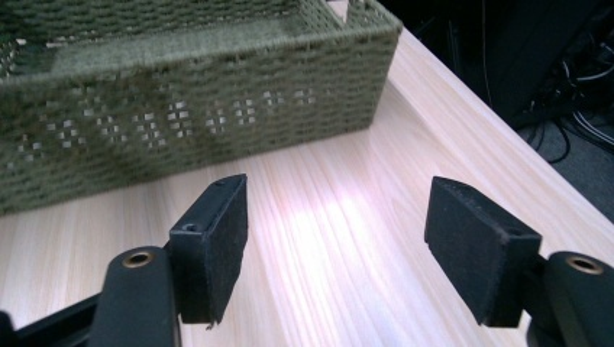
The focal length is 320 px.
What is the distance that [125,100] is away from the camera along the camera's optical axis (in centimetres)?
22.1

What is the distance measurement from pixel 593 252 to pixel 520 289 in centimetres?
28.6

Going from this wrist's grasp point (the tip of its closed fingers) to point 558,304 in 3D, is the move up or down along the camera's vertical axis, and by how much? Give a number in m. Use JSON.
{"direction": "down", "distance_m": 0.017}

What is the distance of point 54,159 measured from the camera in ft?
0.78

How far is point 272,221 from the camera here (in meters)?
0.27

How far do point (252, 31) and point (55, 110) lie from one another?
1.014 ft

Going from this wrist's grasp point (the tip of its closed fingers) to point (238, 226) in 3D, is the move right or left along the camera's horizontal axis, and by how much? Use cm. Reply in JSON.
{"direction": "left", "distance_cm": 2.9}

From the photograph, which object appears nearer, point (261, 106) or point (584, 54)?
point (261, 106)

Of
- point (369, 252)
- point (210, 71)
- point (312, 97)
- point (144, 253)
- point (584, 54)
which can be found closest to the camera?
point (144, 253)

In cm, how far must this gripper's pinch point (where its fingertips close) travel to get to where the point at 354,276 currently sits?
15.6

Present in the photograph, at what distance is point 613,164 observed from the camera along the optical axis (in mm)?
1241

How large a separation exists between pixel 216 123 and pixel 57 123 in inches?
4.29

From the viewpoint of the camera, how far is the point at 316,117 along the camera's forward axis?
0.31 metres

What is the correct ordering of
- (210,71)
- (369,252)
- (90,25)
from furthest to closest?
1. (90,25)
2. (369,252)
3. (210,71)

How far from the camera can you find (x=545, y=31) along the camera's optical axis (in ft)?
3.35

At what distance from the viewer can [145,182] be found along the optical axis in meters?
0.29

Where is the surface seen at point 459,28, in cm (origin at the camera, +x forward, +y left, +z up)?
(126.3, -61.9, 58.7)

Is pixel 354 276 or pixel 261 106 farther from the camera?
pixel 261 106

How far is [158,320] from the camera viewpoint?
0.05 metres

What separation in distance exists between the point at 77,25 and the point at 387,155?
0.41 meters

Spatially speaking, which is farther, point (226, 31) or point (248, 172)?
point (226, 31)

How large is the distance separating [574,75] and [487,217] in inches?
61.42

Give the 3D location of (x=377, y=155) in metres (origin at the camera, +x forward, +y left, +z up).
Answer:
(0.325, -0.073, 0.018)

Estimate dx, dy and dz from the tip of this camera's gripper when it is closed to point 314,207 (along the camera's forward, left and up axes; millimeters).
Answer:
(172, 1, -24)

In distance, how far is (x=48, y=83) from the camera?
0.633ft

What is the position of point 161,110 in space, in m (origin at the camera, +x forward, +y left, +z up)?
(0.237, 0.110, 0.048)

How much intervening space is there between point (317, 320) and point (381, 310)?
0.05 meters
